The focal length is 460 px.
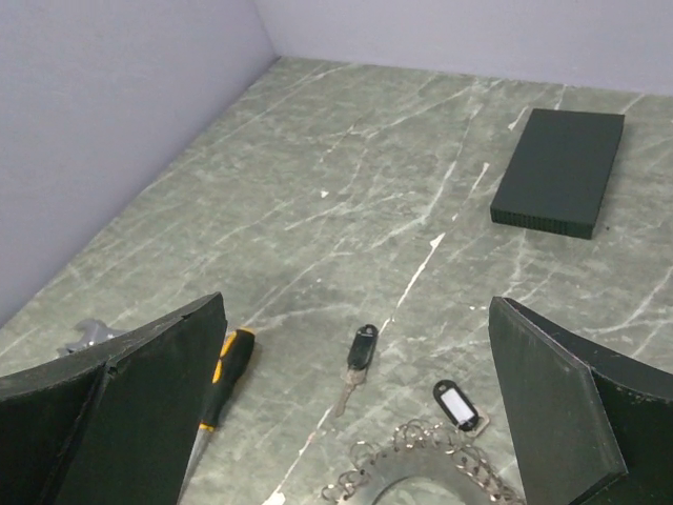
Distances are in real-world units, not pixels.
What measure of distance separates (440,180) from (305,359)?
26.0 centimetres

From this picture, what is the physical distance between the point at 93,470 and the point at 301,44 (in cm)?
85.9

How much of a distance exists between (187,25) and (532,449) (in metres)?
0.827

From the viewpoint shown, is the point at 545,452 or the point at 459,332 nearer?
the point at 545,452

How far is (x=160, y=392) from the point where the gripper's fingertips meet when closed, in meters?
0.065

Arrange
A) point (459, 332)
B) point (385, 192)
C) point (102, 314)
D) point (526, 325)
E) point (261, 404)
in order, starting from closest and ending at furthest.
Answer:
point (526, 325)
point (459, 332)
point (261, 404)
point (385, 192)
point (102, 314)

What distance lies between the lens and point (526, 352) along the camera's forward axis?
109mm

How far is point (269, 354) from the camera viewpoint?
47.9 centimetres

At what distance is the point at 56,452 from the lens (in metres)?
0.074

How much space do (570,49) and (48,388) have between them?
2.040 feet

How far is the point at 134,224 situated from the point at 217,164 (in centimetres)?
15.2

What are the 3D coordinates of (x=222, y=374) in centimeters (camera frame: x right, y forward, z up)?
(-11.0, 45.5, -11.8)

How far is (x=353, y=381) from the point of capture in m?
0.425

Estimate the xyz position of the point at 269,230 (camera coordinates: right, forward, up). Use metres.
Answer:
(-0.084, 0.592, 0.028)

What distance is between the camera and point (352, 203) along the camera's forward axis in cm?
56.9

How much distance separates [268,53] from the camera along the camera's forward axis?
0.897 meters

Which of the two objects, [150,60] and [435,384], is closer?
[435,384]

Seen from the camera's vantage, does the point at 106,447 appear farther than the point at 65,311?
No

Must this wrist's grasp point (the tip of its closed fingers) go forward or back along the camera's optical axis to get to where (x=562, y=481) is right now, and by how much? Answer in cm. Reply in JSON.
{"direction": "back", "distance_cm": 6.0}

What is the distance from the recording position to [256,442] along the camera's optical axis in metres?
0.427

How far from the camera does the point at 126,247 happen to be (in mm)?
680

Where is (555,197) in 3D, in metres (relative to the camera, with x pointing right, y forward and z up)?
(0.219, 0.437, 0.055)

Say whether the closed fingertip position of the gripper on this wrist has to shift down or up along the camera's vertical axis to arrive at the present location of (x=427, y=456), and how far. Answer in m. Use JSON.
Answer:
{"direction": "down", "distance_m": 0.146}

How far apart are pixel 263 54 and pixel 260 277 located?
534mm

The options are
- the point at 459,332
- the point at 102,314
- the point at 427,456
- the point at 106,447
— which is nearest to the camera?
the point at 106,447

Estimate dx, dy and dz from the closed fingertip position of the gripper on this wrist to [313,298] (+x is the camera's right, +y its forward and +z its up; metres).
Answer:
(-0.031, 0.353, -0.032)

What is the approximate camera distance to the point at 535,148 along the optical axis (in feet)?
1.586
